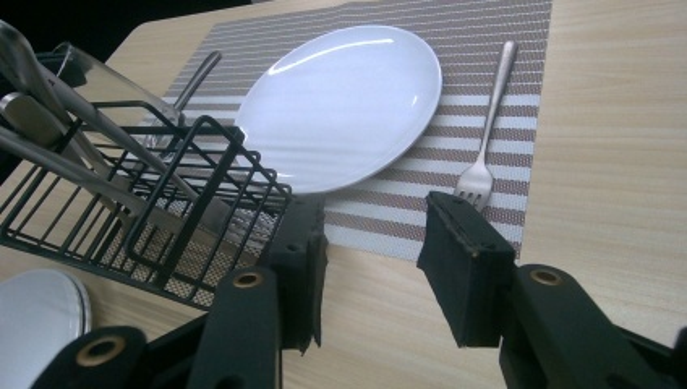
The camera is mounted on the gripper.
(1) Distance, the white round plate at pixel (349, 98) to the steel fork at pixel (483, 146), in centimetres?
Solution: Straight line: 13.4cm.
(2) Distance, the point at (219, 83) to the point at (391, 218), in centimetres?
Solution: Straight line: 30.1cm.
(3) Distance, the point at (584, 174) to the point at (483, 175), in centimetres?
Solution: Straight line: 6.1cm.
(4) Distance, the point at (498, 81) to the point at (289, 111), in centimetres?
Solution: Straight line: 19.3cm.
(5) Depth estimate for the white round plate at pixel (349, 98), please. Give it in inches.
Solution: Somewhere near 13.1in.
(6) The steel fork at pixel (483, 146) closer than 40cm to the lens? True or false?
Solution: True.
